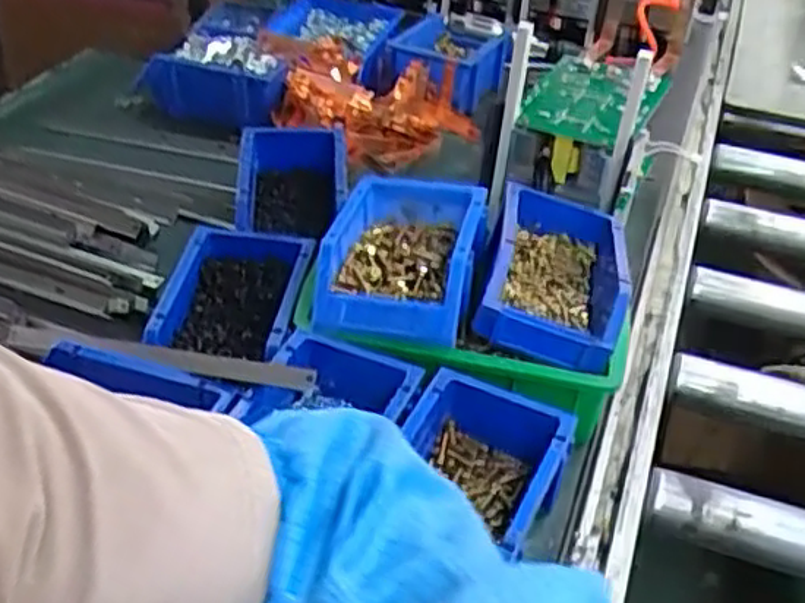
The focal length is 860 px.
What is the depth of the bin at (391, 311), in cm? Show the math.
Opposite edges: (407, 179), (387, 337)
Actual size: about 12.2 cm
Size in pixels = sqrt((407 - 387)^2 + (337 - 179)^2) = 159 px
Distance from the camera = focal length * actual size / size in pixels = 860 * 12.2 / 159 = 66.0 cm
